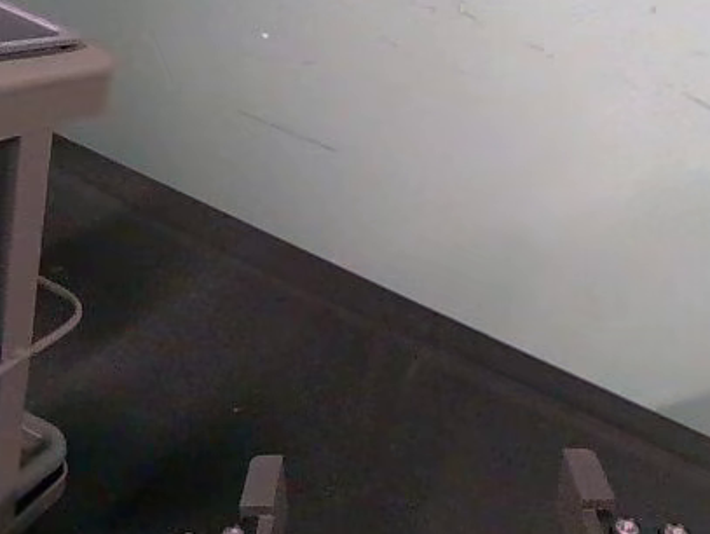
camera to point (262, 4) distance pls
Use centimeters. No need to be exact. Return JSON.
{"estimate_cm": 70}
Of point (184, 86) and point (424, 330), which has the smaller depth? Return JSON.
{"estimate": "point (424, 330)"}
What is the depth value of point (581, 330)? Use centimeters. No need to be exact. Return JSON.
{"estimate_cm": 73}
